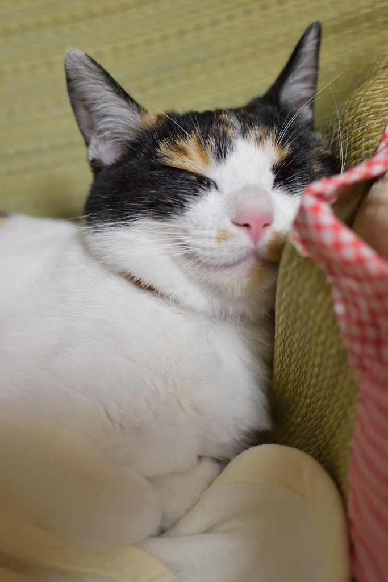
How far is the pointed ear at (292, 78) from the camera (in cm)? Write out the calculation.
Edges: (320, 22), (267, 103)
Physical span ≈ 4.8 cm
Apparent span = √((320 − 267)² + (103 − 22)²) = 97 px
Focal length ≈ 840 px
Depth = focal length × physical span ÷ apparent span = 840 × 4.8 ÷ 97 = 41.6 cm
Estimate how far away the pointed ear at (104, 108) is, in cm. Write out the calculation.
Edges: (67, 51), (146, 127)
Physical span ≈ 5.3 cm
Apparent span = √((146 − 67)² + (127 − 51)²) = 110 px
Depth = focal length × physical span ÷ apparent span = 840 × 5.3 ÷ 110 = 40.5 cm
